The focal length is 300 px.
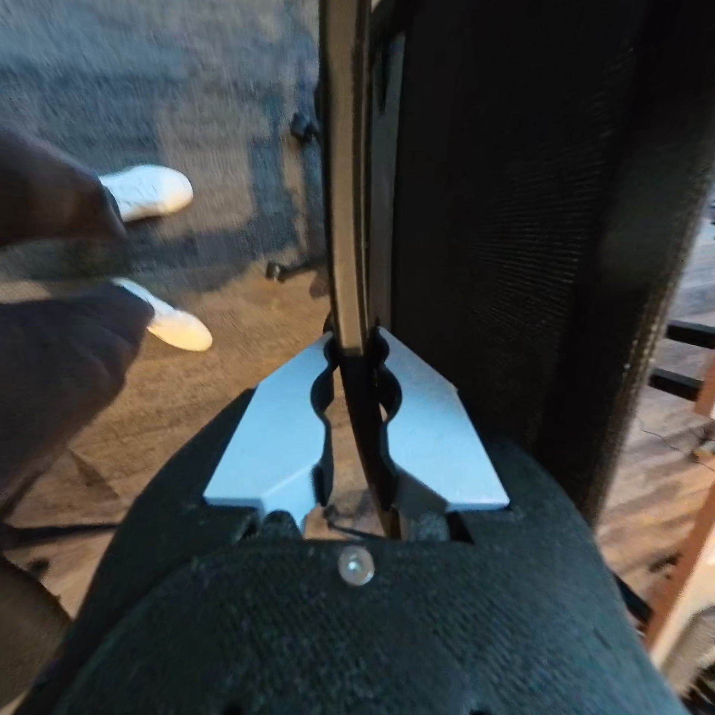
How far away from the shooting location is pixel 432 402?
89mm

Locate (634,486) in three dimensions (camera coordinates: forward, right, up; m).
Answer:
(2.161, 1.997, -0.932)

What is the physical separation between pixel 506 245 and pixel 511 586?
111 millimetres

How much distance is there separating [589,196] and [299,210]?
962 mm

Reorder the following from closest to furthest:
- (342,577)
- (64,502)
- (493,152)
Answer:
(342,577) < (493,152) < (64,502)

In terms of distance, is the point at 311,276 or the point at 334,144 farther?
the point at 311,276

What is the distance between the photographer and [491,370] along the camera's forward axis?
0.134m

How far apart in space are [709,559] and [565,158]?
1.295m

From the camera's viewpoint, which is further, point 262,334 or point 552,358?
point 262,334

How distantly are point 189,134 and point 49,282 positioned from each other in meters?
0.537

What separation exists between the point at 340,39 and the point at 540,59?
0.062 metres

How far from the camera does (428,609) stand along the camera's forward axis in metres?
0.045

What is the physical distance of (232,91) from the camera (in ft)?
2.542

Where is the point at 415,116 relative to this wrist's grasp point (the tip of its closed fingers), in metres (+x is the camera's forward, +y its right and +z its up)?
(0.022, 0.033, 0.126)

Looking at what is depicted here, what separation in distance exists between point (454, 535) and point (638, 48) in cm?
11.5

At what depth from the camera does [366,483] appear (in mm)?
1383

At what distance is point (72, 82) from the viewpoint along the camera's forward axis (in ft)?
2.245

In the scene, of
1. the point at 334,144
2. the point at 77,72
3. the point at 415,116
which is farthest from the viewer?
the point at 77,72

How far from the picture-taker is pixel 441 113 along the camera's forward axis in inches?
5.91

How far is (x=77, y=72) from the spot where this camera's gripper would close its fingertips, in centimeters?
104.1

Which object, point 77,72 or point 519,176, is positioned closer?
point 519,176

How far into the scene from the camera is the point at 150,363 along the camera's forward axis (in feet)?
3.063

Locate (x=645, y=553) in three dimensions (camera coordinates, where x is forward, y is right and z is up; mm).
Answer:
(2595, 2495, -1696)

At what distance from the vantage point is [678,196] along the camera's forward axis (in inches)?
2.44

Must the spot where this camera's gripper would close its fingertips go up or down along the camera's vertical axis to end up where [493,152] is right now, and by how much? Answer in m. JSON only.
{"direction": "up", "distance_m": 0.067}

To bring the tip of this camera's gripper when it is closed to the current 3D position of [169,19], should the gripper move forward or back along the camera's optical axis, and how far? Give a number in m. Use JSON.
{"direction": "forward", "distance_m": 0.545}

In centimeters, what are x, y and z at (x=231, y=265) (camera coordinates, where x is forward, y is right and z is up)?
(91.2, -38.3, 28.0)
